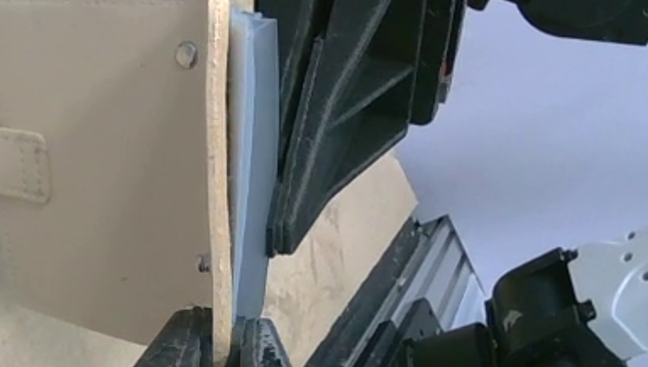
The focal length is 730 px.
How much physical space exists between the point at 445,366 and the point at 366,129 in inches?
12.62

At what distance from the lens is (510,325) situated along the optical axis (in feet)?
1.62

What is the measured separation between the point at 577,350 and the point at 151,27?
401 mm

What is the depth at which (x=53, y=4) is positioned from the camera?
16.0 cm

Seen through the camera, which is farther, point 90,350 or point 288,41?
point 90,350

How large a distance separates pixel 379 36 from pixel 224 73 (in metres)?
0.10

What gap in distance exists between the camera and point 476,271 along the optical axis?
832 mm

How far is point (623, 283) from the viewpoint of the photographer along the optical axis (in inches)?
18.03

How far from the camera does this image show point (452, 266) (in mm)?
778

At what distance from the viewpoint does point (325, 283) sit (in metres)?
0.51

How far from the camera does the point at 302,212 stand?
0.20 metres

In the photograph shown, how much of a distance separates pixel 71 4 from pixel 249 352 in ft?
0.30

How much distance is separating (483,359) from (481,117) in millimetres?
339

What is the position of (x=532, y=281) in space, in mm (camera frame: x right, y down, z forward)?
(139, 67, 505)

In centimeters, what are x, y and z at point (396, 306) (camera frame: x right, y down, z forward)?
(5.8, 10.1, 60.1)

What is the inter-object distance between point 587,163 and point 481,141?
10.7 cm

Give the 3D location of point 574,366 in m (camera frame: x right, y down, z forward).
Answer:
(0.158, 0.117, 0.475)

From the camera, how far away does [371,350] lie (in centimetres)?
52.7

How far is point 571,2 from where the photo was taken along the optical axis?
11.97 inches
